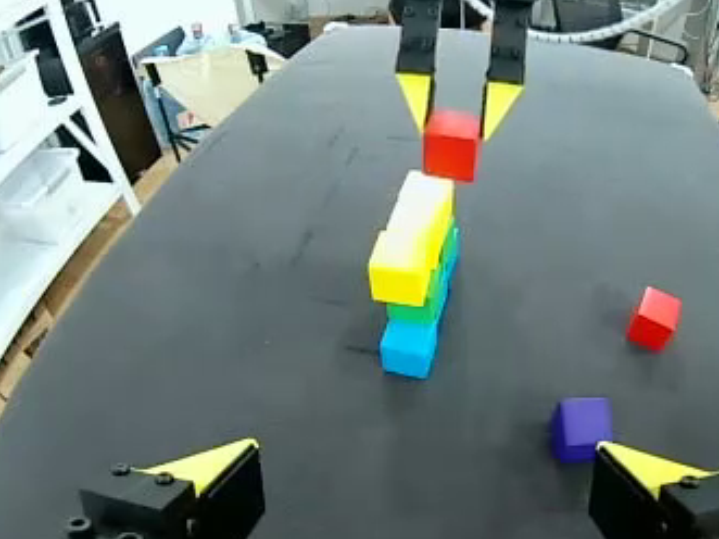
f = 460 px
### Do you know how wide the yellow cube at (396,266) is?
~33 millimeters

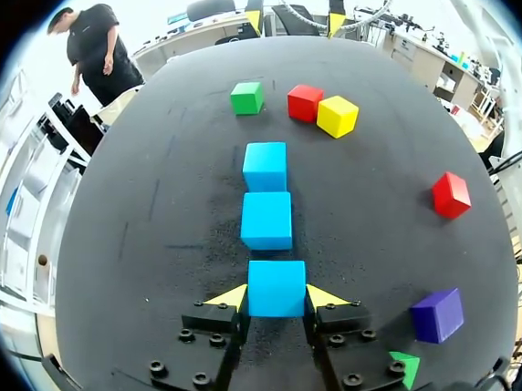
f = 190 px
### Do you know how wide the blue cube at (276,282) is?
~31 millimeters

